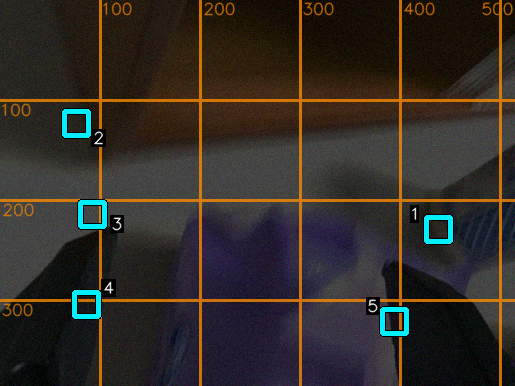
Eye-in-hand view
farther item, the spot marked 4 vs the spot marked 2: spot marked 2
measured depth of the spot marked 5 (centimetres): 11
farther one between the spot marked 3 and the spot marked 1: spot marked 1
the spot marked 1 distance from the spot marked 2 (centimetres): 19
